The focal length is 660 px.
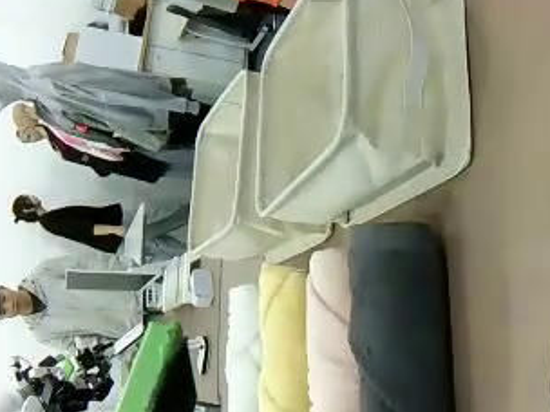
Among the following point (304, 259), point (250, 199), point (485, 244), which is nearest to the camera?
point (485, 244)

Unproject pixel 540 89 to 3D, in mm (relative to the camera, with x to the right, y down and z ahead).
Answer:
(208, -92, 483)

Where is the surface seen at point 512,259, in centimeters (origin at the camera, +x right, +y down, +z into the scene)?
(18.8, 4.4, 49.7)

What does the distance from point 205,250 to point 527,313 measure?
1.926 feet

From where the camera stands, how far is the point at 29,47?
5.558 meters

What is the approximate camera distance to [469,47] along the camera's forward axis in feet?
1.917

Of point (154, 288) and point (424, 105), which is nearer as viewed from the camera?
point (424, 105)

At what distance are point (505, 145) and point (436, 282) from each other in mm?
136

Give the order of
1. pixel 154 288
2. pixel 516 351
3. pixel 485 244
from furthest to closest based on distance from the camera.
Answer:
pixel 154 288, pixel 485 244, pixel 516 351

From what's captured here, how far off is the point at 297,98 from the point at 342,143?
0.966ft

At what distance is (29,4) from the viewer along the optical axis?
17.245 ft

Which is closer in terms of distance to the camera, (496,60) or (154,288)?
(496,60)

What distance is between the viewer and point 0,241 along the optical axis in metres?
5.086

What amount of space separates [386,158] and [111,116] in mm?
2355

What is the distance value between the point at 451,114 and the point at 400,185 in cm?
9.3

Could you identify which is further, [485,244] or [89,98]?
[89,98]

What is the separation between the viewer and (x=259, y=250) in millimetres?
991

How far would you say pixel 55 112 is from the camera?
2.867m

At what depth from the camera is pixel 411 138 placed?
21.75 inches

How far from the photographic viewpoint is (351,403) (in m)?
0.654

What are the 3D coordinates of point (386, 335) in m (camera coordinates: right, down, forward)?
(0.093, 0.112, 0.550)

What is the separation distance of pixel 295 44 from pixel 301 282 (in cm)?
30.4

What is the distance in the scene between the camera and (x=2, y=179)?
521.3 centimetres
